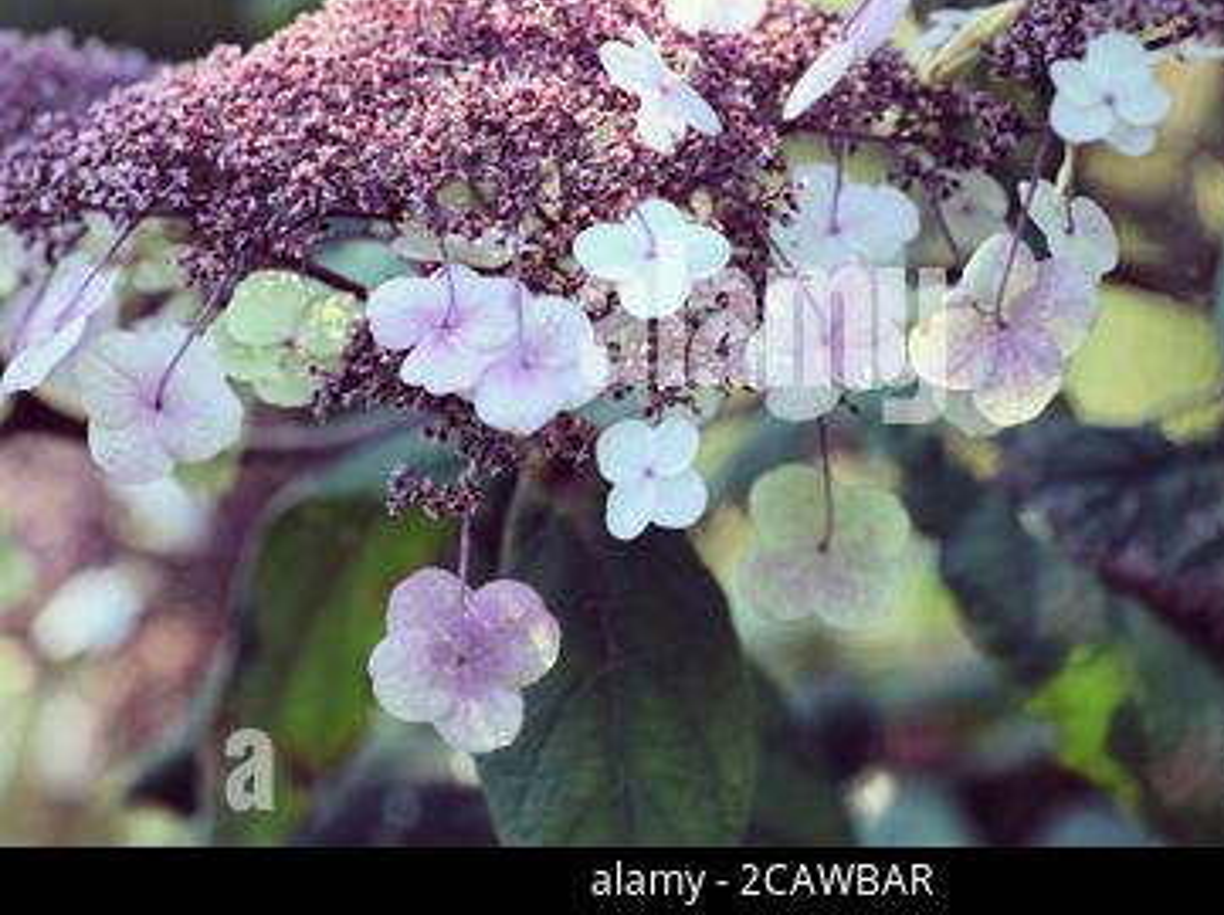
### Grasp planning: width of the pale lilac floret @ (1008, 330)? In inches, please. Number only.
1.0

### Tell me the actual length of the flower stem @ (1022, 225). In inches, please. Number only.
1.2

